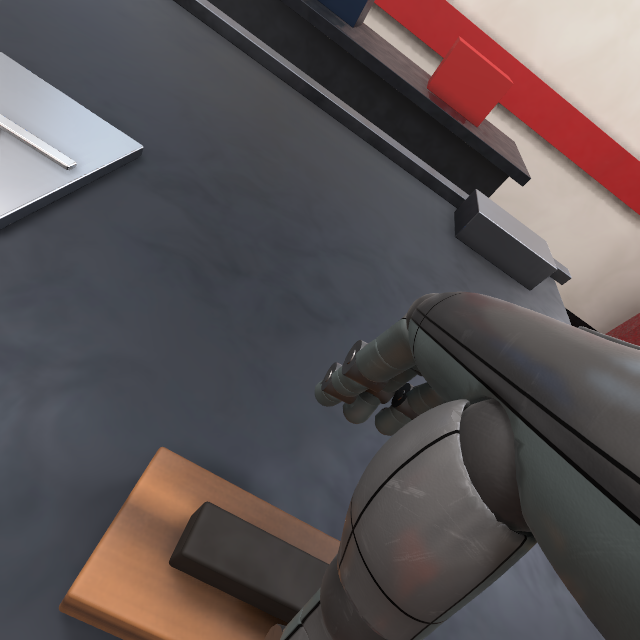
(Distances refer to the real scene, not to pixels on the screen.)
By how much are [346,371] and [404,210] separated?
0.557 meters

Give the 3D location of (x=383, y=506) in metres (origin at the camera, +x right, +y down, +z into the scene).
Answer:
(0.014, 0.040, 0.089)

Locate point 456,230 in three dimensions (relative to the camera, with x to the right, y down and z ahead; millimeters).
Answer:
(247, -162, 742)

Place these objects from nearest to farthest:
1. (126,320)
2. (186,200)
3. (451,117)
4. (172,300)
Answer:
(126,320) < (172,300) < (186,200) < (451,117)

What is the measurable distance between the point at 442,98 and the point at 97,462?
173.1cm

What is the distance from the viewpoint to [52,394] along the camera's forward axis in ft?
0.781

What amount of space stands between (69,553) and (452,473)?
206 millimetres

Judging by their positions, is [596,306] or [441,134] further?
[596,306]

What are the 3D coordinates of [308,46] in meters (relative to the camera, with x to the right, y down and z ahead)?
(-0.042, -0.988, 1.483)

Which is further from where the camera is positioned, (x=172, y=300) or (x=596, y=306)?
(x=596, y=306)

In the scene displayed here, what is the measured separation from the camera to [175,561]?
17.5 centimetres

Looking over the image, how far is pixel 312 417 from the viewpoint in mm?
324

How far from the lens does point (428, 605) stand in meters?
0.087

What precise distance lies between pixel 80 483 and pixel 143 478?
1.88 inches

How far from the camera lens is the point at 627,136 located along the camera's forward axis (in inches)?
91.64

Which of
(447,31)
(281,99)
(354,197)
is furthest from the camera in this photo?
(447,31)

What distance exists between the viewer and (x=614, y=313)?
298.8 centimetres

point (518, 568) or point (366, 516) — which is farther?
point (518, 568)

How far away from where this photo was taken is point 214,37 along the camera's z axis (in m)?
0.732

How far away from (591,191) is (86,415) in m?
3.052

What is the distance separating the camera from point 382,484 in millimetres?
90

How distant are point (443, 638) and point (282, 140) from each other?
1.978ft

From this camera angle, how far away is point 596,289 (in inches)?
114.62
